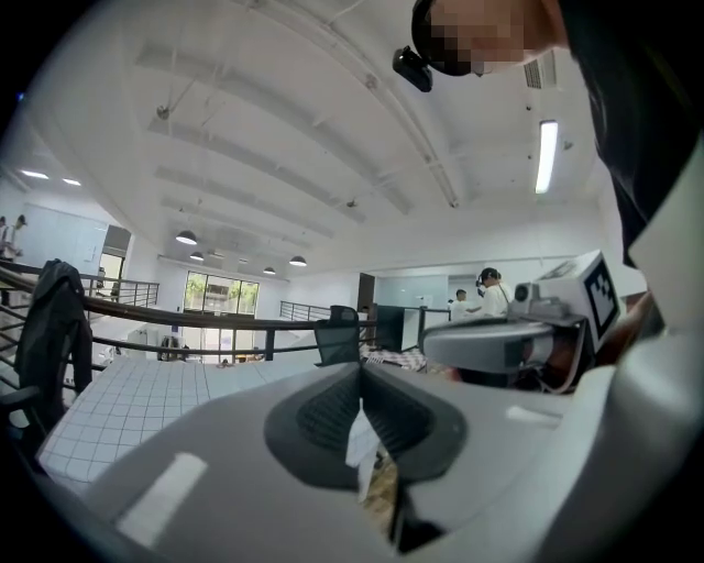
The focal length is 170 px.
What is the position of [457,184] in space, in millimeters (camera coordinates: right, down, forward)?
(1681, -1597, 2264)

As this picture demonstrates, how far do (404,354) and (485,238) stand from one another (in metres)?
2.63

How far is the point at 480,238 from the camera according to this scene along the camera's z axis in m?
2.59

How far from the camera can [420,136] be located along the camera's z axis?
150.8cm

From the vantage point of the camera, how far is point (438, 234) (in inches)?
121.33

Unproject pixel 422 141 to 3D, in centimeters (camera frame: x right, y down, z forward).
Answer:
(81.2, -167.6, 156.2)

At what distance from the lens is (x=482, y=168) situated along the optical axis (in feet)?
6.03

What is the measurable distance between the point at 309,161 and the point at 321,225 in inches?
82.99

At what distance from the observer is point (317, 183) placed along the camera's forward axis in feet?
9.29

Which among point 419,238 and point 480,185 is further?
point 419,238

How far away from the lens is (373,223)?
404.1 centimetres

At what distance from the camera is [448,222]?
2.97 metres

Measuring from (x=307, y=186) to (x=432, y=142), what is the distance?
226.4 centimetres

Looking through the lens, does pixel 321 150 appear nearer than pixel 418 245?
Yes

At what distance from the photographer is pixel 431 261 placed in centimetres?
310.5

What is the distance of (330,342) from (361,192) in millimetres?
2820

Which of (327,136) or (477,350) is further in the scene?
(327,136)
